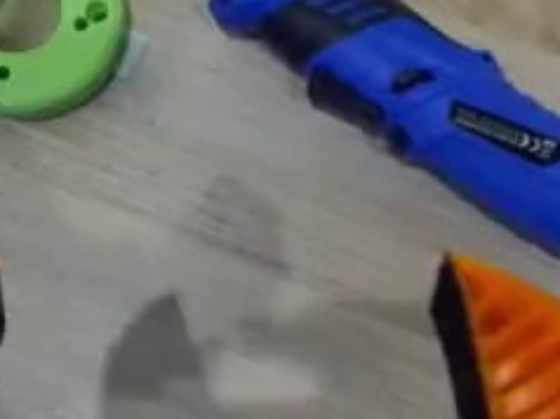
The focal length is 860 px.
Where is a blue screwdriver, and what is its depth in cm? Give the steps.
Pixel: (415, 85)
Opposite edges: (431, 172), (498, 67)
Apparent span = sqrt((498 - 431)^2 + (172 - 67)^2) = 125 px
Actual span: about 5.1 cm
Depth = focal length * actual span / apparent span = 860 * 5.1 / 125 = 35.1 cm
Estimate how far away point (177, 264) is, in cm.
38.3
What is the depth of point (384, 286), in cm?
37.8
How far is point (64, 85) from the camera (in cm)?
37.2
